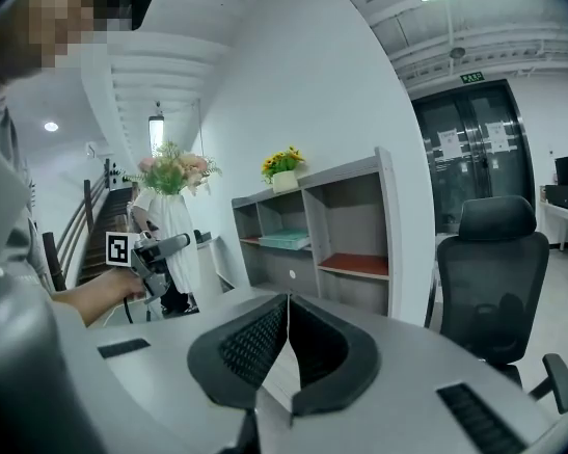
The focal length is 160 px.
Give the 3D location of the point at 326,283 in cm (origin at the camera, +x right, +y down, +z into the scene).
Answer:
(15.0, 20.0, 53.0)

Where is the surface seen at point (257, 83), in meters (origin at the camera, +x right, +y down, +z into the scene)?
(-0.159, -0.796, 0.682)

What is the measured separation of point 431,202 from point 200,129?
2.139m

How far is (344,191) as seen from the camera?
484mm

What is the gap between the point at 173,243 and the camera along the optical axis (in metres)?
0.249

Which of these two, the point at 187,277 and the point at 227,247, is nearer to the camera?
the point at 187,277

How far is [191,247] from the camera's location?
29.4 cm

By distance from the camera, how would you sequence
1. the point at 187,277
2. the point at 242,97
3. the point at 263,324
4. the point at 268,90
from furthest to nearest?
the point at 242,97 → the point at 268,90 → the point at 187,277 → the point at 263,324

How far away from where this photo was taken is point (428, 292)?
0.336 meters

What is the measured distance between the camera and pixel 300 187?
0.474 m

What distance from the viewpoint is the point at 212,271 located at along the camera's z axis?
1.322 metres

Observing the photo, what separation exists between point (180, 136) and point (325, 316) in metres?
3.198

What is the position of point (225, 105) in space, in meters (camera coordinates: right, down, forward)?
(-0.462, -0.940, 0.998)

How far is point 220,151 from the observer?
1188mm

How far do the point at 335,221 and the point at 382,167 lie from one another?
271 millimetres

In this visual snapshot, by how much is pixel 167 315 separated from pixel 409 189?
7.030 feet

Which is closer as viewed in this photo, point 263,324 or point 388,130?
point 263,324

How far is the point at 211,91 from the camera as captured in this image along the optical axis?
1.190 m

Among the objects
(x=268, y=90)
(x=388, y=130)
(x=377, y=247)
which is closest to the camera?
(x=388, y=130)

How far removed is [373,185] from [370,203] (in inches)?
2.11

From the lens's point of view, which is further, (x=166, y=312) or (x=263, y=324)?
(x=166, y=312)

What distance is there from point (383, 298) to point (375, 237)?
21.7cm

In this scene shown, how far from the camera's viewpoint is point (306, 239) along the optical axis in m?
0.524
